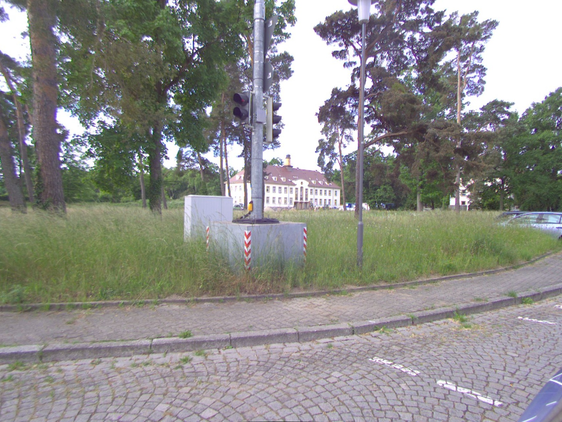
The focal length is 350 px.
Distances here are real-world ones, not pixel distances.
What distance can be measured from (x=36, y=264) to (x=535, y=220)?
1593cm

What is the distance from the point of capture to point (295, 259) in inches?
255

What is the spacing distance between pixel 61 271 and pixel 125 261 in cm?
91

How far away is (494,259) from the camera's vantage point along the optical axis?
8.47 m

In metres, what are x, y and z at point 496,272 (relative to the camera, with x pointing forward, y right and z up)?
(7.91, 4.86, -1.34)

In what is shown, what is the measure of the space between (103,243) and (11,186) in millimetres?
9422

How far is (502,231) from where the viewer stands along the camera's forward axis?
9975 mm

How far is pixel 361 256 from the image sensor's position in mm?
6788

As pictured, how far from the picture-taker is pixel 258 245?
5715mm

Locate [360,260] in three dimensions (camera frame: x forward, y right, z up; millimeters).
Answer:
(6667, 1523, -914)

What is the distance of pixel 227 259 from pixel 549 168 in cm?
8744

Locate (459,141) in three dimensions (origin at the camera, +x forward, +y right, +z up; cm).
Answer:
(1780, 912, 342)

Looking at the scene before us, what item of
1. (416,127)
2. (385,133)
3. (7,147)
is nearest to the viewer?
(7,147)

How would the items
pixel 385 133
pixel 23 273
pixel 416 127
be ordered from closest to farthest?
pixel 23 273 → pixel 416 127 → pixel 385 133

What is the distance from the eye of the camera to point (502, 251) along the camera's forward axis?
9.11 metres

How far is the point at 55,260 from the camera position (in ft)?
17.6

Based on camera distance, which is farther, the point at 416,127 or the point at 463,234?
the point at 416,127

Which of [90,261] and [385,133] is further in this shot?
[385,133]

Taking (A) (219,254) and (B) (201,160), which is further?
(B) (201,160)

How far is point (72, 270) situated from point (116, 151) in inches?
569

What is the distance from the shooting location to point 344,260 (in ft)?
22.2

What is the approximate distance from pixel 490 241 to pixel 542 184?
7053cm

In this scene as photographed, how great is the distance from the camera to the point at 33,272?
5399 mm
